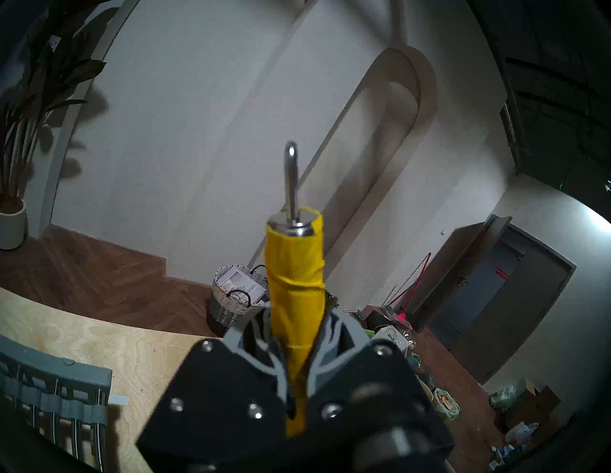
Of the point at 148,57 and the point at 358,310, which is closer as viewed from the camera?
the point at 148,57

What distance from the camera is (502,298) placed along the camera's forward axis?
300.7cm

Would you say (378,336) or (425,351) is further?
(425,351)

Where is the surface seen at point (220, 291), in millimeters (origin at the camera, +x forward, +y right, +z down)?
(1165, -406, 290)

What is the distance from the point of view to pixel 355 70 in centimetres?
130.7

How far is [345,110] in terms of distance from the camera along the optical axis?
1.620m

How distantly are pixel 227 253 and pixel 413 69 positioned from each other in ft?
6.609

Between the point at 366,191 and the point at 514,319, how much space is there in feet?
9.935

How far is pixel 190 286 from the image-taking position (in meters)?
1.504

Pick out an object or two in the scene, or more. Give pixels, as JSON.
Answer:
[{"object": "handle", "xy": [294, 280]}]

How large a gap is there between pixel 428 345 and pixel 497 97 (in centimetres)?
320.0

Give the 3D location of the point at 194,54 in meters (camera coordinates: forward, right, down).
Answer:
(1.087, -0.565, -0.966)

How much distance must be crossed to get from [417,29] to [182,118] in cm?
164.3

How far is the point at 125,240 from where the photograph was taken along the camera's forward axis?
1.411m

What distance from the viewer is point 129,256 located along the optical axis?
138.2cm

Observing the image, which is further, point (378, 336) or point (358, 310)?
point (358, 310)

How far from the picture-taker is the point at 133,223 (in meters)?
1.384

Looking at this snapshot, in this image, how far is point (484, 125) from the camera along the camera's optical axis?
2066 mm
